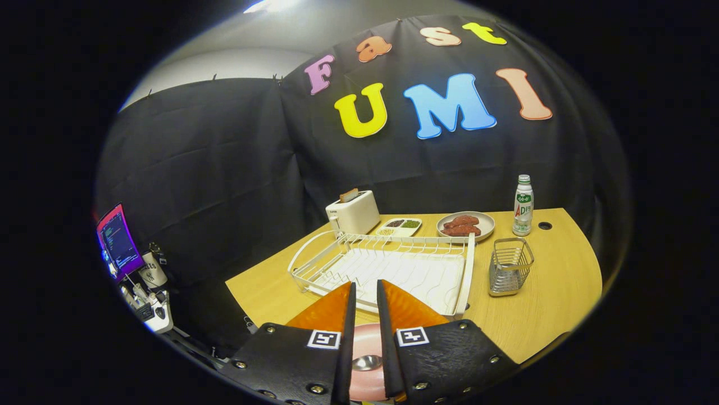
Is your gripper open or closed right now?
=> My gripper is open, with a gap between its two fingers.
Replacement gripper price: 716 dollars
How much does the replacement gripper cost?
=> The replacement gripper costs 716 dollars.
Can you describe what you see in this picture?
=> I see a table holding a white dish rack, a toaster, a plate of reddish-brown food, a bottle and a wire basket, with colorful letters on a black curtain behind it and my gripper in front.
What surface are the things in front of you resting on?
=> They are resting on a light wooden table.
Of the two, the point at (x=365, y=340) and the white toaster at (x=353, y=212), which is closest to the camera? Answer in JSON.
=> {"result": "point at (x=365, y=340)"}
